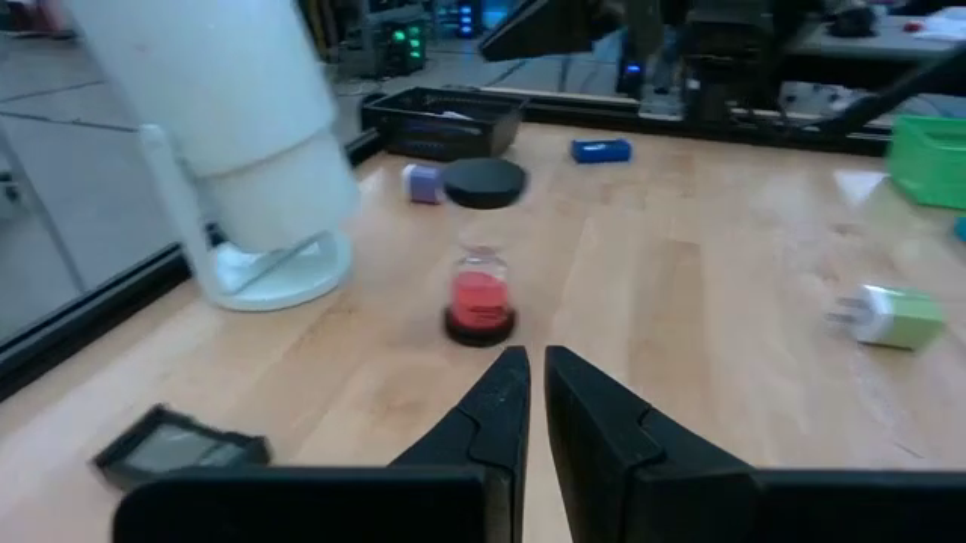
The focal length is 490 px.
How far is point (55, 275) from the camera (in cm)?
177.1
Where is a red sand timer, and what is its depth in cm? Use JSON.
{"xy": [485, 181], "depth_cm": 24.0}
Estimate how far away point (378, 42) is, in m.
3.915
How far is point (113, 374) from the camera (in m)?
0.262
